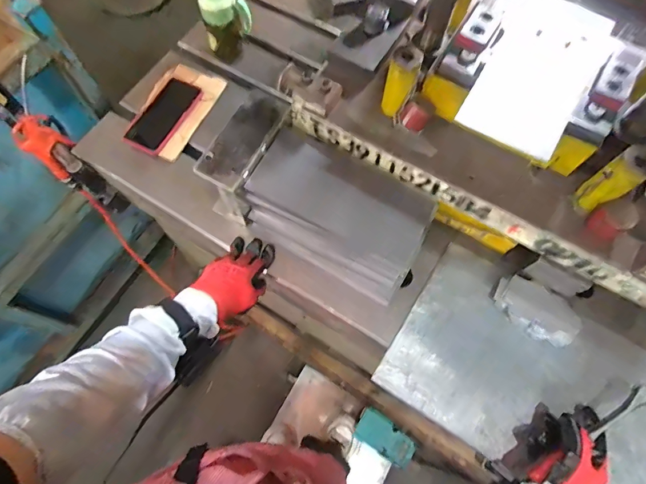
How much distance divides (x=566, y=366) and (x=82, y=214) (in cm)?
124.9

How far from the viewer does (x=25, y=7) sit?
29.86 inches

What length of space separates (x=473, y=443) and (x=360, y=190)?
390mm

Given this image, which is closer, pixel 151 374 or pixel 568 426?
pixel 151 374

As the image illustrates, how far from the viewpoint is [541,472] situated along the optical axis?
501 mm

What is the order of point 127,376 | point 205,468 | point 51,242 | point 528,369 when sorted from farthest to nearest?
point 51,242 → point 528,369 → point 205,468 → point 127,376

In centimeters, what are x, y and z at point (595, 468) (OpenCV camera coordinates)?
(33.4, 27.9, 49.8)

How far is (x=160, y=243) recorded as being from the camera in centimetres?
164.9

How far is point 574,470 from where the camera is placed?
1.572 feet

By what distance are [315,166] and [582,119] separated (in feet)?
1.134

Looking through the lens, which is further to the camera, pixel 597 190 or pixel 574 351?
pixel 574 351

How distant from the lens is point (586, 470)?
0.490 m

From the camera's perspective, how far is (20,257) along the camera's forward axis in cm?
107.3

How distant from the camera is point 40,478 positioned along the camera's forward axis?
0.304 meters

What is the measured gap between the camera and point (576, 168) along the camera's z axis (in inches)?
21.84

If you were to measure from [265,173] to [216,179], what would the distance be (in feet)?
0.237

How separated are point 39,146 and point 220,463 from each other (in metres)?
0.616

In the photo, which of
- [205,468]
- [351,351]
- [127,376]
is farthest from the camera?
[351,351]

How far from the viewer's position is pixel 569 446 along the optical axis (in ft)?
1.640

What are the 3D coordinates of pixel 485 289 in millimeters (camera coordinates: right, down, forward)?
(260, 75, 645)

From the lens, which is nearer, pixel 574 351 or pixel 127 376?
pixel 127 376

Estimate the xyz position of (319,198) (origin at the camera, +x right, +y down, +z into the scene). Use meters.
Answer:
(-0.006, -0.065, 0.595)

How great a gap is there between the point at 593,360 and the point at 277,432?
1031mm
